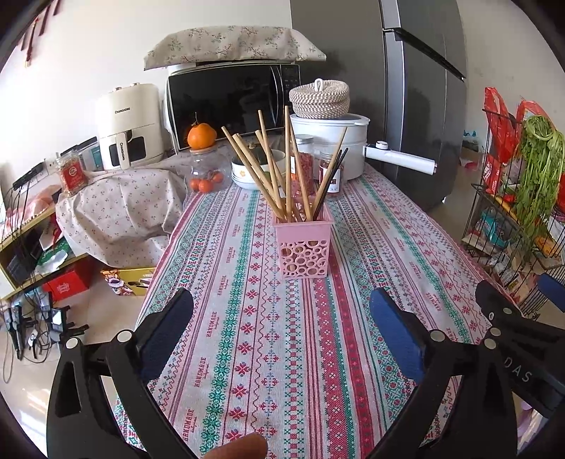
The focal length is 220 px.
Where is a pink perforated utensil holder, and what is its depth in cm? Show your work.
Pixel: (304, 247)
Edges: (277, 251), (330, 244)
Apparent size = √((330 − 277)² + (251 − 244)²) = 53 px
Real size ≈ 7.1 cm
Depth = focal length × real size / apparent size = 220 × 7.1 / 53 = 29.5 cm
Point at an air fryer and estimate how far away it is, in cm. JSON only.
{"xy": [129, 124], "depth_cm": 49.7}
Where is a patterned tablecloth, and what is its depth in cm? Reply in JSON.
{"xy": [247, 318], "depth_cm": 26.9}
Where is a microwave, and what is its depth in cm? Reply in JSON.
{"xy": [230, 102], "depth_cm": 59.1}
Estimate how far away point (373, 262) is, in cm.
33.5
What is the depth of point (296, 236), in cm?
27.5
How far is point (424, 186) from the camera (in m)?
0.825
